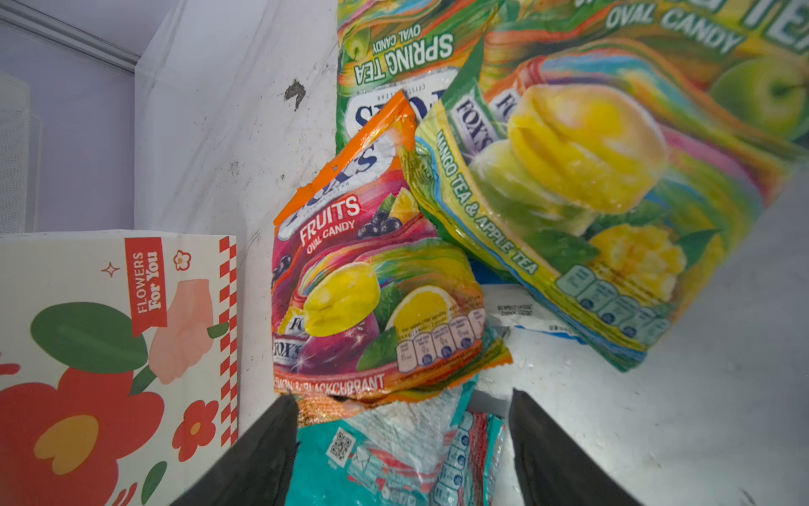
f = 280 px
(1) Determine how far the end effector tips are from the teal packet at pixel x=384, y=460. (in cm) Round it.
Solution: 5
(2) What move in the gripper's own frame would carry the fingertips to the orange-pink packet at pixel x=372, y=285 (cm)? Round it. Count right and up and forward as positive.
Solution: (-1, +1, +5)
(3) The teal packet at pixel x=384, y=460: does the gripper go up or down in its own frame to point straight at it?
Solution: down
